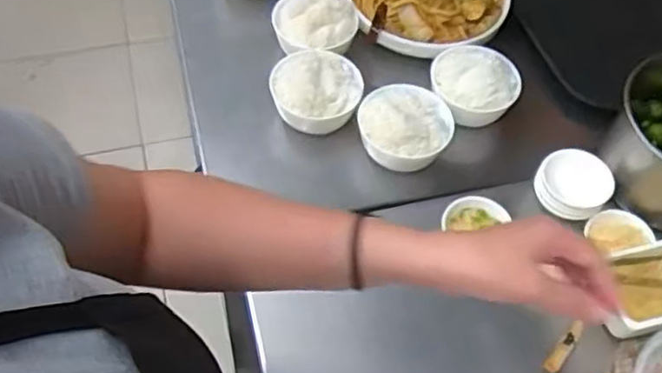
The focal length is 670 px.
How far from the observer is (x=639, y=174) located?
0.701 m

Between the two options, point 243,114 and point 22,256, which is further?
point 243,114

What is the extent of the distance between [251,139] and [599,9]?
1.937 ft

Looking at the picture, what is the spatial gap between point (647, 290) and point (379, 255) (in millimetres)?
325

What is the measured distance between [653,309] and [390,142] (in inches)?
11.95

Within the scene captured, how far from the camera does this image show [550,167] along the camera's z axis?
701mm

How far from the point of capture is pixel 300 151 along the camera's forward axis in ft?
2.602

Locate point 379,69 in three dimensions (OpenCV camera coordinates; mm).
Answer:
(61, -147, 838)

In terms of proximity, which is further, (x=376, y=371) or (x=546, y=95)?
(x=546, y=95)

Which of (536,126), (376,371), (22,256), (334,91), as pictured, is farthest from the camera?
(536,126)

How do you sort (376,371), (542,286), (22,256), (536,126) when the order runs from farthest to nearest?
(536,126) > (376,371) > (542,286) > (22,256)

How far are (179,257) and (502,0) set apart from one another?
62.3 cm

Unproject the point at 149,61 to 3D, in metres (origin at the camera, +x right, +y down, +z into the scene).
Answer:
(-0.566, -0.391, 2.090)

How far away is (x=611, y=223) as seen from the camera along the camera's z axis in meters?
0.702

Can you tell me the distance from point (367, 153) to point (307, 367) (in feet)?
0.827

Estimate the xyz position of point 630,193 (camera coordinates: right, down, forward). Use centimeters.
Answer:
(32.2, 0.7, 71.5)

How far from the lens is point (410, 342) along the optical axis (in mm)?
640

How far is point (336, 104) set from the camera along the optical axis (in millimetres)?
755

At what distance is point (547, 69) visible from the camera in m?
0.894

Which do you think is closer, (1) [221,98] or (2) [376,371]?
(2) [376,371]

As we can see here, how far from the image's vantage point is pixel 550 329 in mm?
637

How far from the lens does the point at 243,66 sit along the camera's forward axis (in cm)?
80.6

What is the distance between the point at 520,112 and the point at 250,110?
1.185ft
